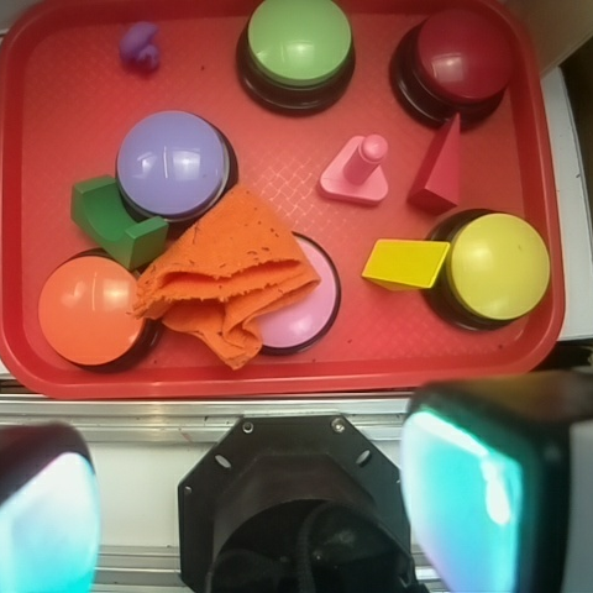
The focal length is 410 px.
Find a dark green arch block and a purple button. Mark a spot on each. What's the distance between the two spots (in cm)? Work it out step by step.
Dark green arch block: pixel (113, 221), depth ~ 27.6 cm
Purple button: pixel (173, 158), depth ~ 26.1 cm
Offset in the image plane ~ 5.8 cm
Depth offset = 27.6 - 26.1 = 1.5 cm
Straight-line distance = sqrt(offset in the image plane**2 + depth offset**2) = sqrt(5.8**2 + 1.5**2) = 6.0 cm
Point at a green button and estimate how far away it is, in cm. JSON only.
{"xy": [299, 43], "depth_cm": 27.3}
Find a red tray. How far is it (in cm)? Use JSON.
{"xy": [26, 161], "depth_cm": 30.5}
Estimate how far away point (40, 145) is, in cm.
30.5
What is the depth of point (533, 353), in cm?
29.1
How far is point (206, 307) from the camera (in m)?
0.243
